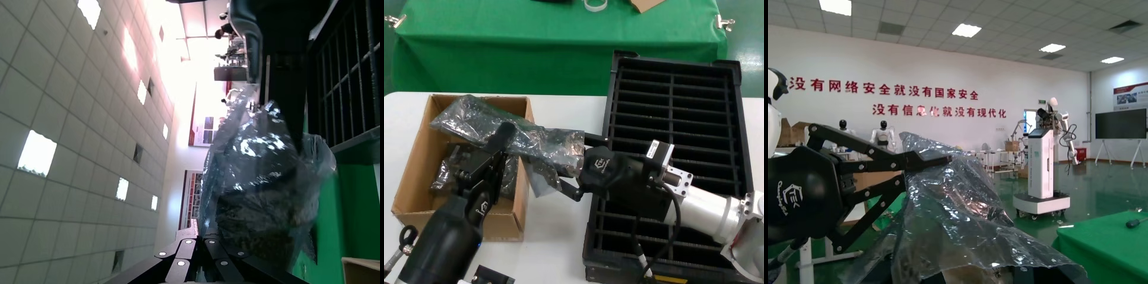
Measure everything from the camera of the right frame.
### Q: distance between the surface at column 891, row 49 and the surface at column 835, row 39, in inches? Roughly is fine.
Close to 50in.

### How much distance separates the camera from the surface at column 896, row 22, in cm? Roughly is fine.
I'd estimate 484cm.

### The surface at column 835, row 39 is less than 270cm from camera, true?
No.

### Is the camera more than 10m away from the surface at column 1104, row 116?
No.

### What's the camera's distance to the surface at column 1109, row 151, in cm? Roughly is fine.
735cm from the camera.

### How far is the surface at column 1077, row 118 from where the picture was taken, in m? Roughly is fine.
7.91m, roughly.

